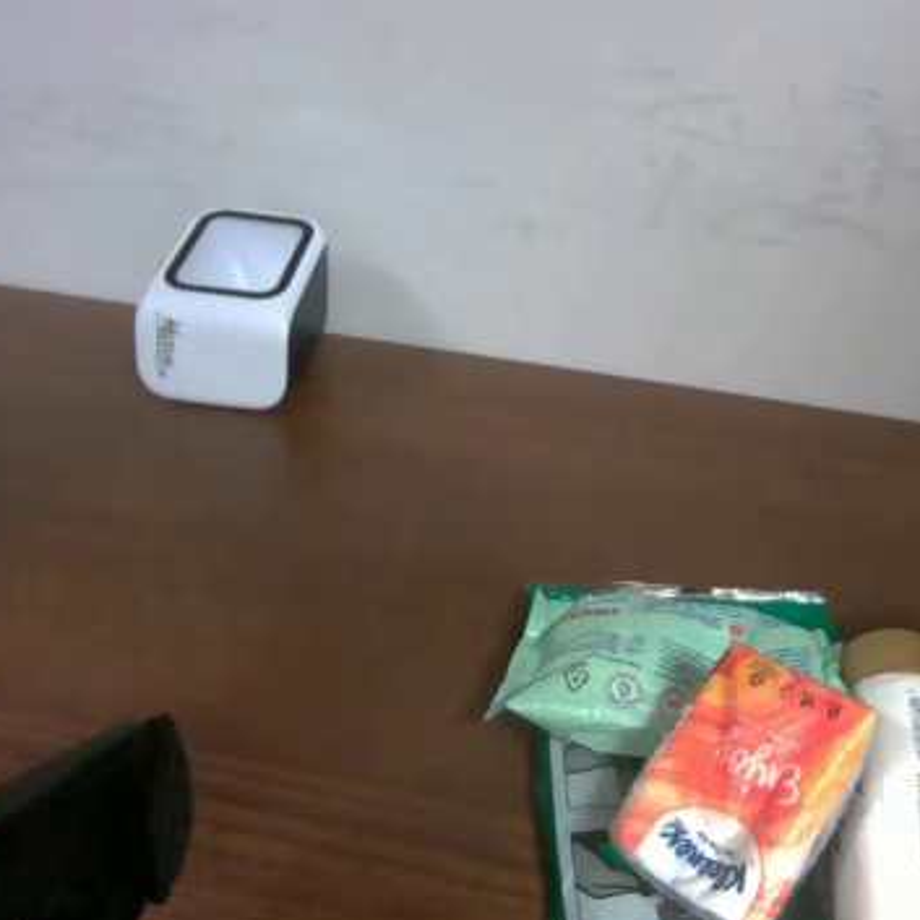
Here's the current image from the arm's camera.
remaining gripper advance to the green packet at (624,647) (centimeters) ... 18.4
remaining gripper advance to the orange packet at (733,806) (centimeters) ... 11.0
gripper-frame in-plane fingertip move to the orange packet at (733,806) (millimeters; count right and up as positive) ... +43, -120
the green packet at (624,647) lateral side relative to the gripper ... right
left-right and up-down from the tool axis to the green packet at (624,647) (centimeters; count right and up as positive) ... +1.4, -11.9
